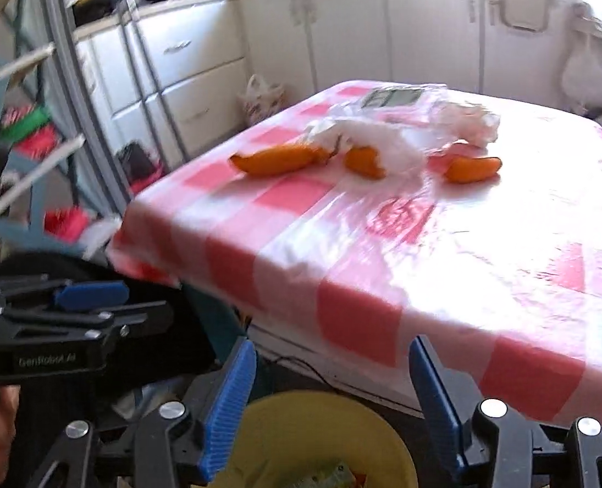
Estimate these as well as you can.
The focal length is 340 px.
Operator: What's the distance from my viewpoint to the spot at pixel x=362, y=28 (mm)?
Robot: 1145 mm, roughly.
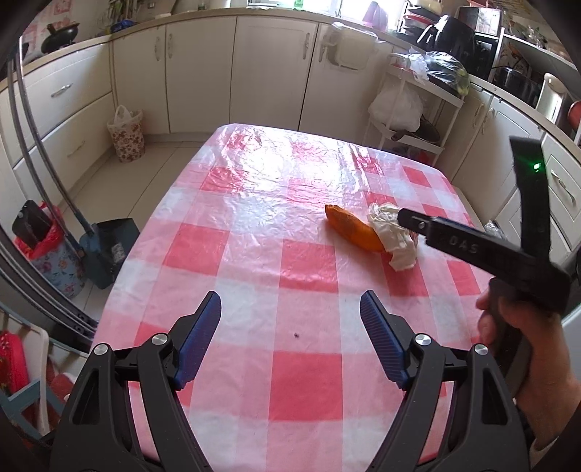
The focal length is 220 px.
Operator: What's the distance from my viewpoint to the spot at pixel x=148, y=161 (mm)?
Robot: 987 mm, roughly.
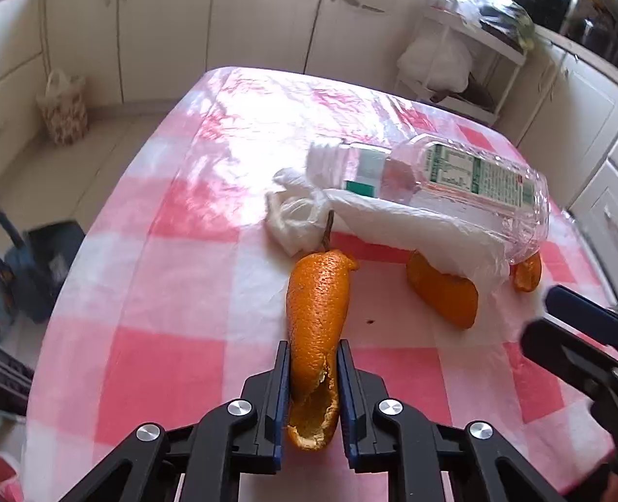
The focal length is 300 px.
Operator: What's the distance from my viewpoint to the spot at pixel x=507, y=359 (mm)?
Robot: 147 mm, roughly.
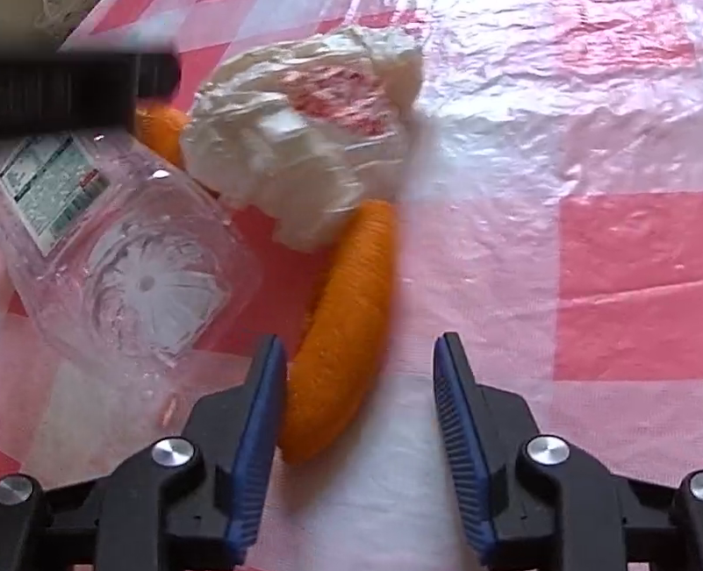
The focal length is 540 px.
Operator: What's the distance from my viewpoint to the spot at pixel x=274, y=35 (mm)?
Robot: 243 mm, roughly.
